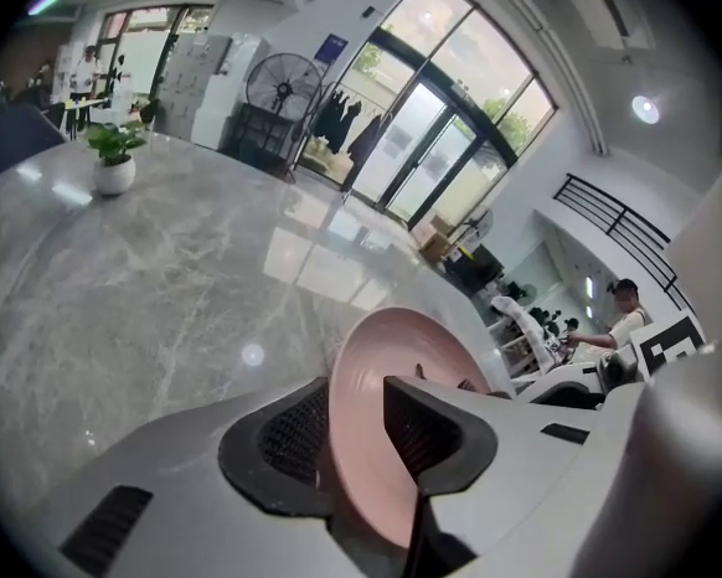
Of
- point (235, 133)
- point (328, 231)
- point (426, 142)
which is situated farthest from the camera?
point (426, 142)

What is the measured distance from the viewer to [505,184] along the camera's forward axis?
2986 millimetres

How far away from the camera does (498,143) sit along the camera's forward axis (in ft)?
8.642

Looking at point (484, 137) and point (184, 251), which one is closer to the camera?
point (184, 251)

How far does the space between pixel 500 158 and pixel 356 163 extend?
2.964m

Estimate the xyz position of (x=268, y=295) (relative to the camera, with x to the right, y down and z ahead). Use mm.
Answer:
(-92, 7, 176)

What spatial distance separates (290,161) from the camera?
244.0cm

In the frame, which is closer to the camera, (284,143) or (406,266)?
(406,266)

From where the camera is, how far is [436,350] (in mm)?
249

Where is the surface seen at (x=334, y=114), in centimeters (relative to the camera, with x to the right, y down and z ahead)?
(-35.8, -248.5, 207.8)

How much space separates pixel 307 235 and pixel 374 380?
0.755 feet

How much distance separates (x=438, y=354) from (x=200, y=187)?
1.417 ft

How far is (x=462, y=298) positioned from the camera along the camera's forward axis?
51.8cm

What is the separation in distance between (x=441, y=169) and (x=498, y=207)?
4.994 ft

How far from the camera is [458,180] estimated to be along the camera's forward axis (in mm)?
3210

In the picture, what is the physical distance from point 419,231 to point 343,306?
12.014ft

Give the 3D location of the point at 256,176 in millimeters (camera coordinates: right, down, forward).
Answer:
(-218, -236, 325)

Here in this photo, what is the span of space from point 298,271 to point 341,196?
3.243 meters

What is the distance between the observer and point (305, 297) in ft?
0.671

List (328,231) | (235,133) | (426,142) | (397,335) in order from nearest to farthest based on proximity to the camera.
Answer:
(397,335)
(328,231)
(235,133)
(426,142)

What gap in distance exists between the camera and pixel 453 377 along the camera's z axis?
0.239m

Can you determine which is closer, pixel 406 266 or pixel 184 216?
pixel 184 216

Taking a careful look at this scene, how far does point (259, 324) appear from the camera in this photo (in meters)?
0.152
